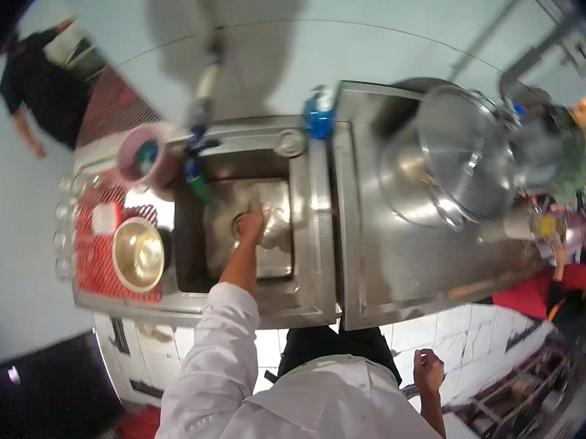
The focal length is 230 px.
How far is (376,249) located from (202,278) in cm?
63.4

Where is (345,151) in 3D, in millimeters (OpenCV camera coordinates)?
(138, -182, 573)

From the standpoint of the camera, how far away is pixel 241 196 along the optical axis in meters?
1.058

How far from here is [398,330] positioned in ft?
4.395

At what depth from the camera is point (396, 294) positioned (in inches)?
22.08

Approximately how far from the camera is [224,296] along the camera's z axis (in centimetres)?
40.0

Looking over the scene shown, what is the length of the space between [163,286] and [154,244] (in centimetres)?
12.2

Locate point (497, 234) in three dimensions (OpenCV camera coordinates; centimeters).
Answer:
(71.2, 5.1, 54.5)

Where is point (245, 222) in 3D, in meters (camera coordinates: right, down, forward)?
(-0.131, 0.009, 0.621)

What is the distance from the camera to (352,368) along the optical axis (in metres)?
0.339

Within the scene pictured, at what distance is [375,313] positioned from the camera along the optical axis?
1.783 ft

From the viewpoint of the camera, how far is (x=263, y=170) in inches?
47.25

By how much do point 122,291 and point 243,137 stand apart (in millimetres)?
625

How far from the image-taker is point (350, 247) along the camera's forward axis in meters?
0.553

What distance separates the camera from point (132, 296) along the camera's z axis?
554 mm

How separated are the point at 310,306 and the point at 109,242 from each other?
2.236ft
